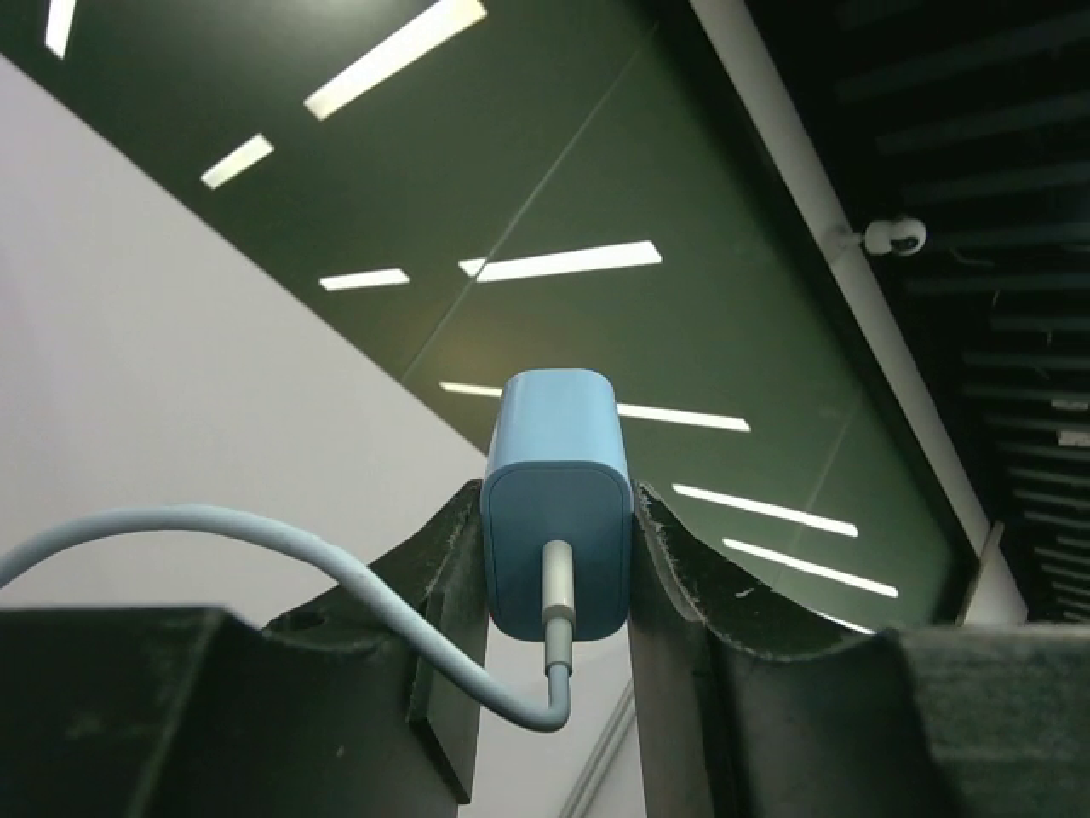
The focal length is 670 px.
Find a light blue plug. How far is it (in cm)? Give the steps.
Location: (556, 503)
Edge pixels: (481, 505), (632, 505)
Span in the image = 632 - 481 = 151 px
True span: about 2.8 cm
Distance = focal length * true span / span in the image = 670 * 2.8 / 151 = 12.4 cm
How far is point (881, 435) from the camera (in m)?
1.604
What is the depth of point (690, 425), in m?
1.207
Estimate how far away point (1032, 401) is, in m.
1.734
